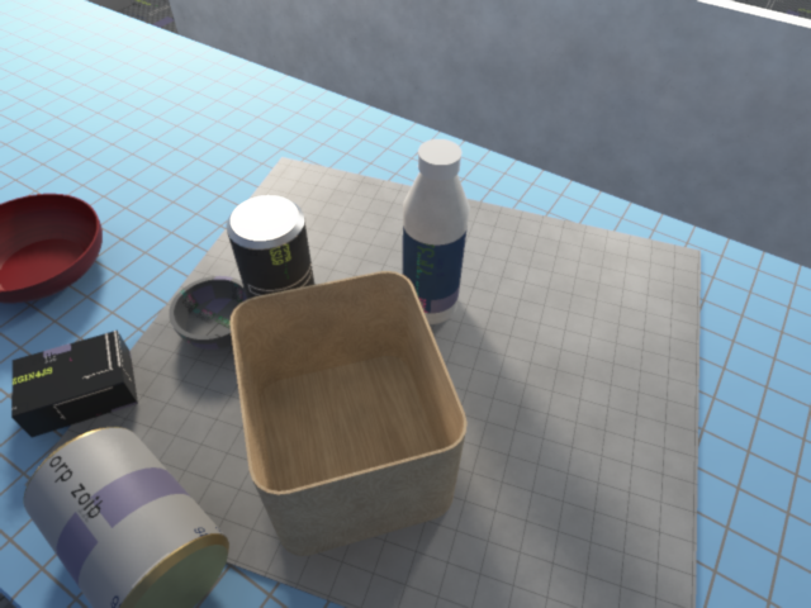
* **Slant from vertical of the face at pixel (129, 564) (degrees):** 77
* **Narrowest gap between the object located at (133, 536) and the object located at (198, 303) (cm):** 9.3
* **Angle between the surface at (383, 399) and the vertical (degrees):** 90
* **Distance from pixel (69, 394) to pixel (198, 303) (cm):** 12.7
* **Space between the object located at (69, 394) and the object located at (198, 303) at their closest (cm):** 3.9
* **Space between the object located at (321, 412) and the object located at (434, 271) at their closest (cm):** 4.1
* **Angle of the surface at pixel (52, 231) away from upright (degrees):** 58
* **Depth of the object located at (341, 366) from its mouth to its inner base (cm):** 10.1
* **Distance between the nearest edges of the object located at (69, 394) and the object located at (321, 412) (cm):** 9.3
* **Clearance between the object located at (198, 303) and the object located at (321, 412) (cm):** 4.5
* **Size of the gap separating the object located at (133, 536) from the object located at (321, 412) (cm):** 2.7
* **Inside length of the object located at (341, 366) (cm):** 13.8
